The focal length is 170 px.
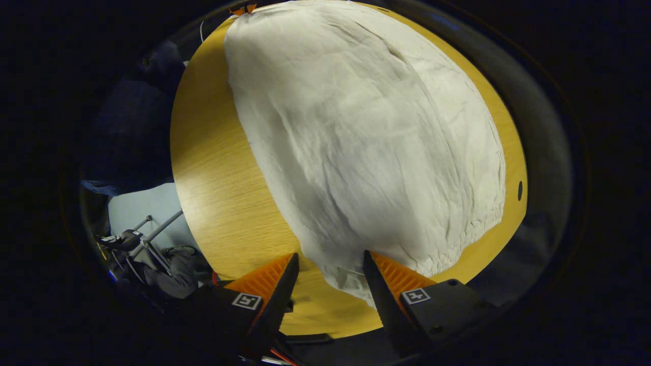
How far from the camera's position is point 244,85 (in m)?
0.12

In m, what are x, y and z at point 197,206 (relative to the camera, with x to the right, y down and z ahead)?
(-0.136, 0.023, 0.130)

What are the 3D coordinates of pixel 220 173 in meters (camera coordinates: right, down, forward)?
(-0.099, -0.015, 0.128)

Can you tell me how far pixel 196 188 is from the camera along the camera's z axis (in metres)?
0.13

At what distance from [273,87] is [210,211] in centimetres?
15.0

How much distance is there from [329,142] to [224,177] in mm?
102

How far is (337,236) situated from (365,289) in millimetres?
80

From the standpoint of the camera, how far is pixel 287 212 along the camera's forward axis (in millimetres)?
132

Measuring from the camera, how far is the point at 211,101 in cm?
11.9

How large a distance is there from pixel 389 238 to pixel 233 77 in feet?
0.83

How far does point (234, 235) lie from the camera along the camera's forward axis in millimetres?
134

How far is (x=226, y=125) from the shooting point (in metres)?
0.12

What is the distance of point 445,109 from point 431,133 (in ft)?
0.18

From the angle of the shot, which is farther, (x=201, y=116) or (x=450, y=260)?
(x=450, y=260)

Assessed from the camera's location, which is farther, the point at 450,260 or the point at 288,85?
the point at 450,260

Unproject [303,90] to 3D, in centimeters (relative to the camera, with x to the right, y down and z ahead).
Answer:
(-2.0, -9.8, 12.1)

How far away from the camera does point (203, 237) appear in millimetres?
134

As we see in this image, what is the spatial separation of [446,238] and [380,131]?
6.10 inches

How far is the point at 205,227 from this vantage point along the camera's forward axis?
13.3cm

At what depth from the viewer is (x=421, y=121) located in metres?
0.13
